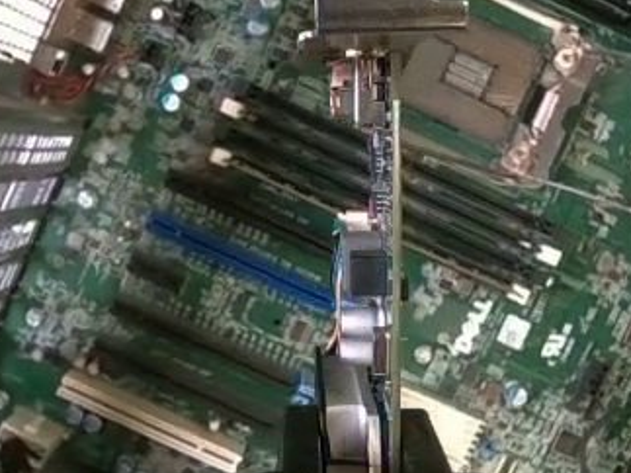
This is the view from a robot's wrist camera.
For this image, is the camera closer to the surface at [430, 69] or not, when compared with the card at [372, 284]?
no

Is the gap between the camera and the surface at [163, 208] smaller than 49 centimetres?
yes

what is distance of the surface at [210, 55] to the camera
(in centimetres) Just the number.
33.2

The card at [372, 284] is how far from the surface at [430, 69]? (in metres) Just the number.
0.206

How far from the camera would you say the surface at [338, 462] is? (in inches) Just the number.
5.2

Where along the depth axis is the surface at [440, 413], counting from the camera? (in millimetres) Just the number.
345

